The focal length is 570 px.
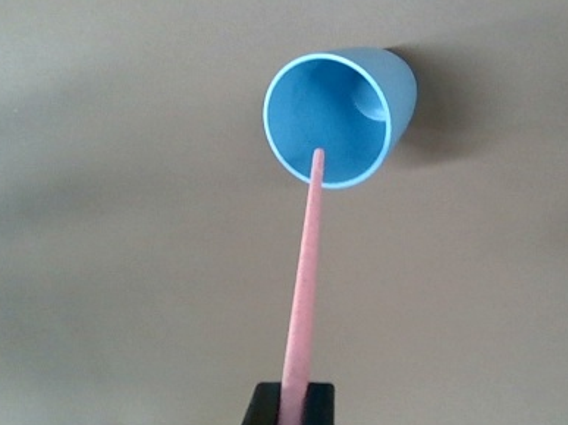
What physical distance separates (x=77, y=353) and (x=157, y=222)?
0.246 m

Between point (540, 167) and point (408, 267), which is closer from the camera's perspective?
point (540, 167)

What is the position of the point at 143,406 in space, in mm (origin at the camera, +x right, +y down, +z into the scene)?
(-163, 227, 677)

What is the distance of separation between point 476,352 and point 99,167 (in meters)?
0.385

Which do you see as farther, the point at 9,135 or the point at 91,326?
the point at 91,326

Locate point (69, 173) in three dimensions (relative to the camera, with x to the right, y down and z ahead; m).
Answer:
(-0.211, -0.038, 0.581)

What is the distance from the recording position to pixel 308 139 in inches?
14.46

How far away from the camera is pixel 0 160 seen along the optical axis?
0.620 m

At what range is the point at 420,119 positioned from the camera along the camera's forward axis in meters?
0.404

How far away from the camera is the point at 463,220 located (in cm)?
41.9

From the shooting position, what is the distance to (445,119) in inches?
15.57

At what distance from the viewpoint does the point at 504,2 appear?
35.0cm

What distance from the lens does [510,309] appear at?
42.8 centimetres

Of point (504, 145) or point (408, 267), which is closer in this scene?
point (504, 145)

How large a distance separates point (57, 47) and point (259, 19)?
0.679 feet

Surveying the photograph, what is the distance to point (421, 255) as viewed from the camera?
1.459 ft

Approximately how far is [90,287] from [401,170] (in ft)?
1.256

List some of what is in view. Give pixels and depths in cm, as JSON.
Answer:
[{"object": "chopstick", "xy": [303, 270], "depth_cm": 21.3}]
